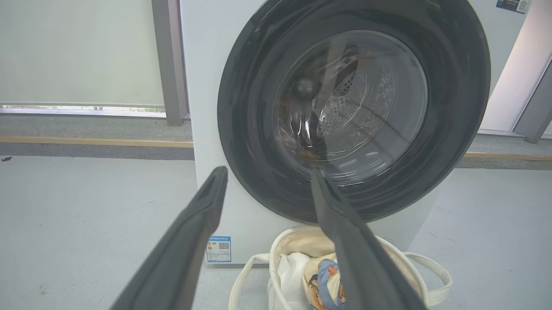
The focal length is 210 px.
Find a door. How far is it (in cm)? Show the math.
Pixel: (242, 128)
Edge pixels: (217, 111), (484, 111)
Apparent size = 484 - 217 = 267 px
Actual size ≈ 47.0 cm
Distance = focal length × actual size / apparent size = 210 × 47.0 / 267 = 37.0 cm
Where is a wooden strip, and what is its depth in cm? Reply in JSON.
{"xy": [86, 141], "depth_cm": 109.1}
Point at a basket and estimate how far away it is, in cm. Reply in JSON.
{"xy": [408, 265], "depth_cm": 43.2}
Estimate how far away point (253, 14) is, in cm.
31.0
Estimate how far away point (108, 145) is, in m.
1.131
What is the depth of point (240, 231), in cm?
53.1
